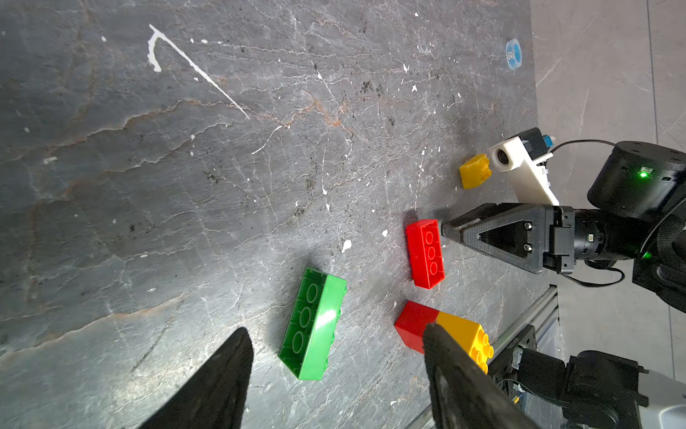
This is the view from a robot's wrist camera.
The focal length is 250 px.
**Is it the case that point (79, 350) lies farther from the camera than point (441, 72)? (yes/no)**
No.

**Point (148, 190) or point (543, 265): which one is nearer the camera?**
point (148, 190)

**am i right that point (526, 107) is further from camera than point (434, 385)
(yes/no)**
Yes.

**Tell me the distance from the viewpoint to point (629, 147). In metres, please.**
0.250

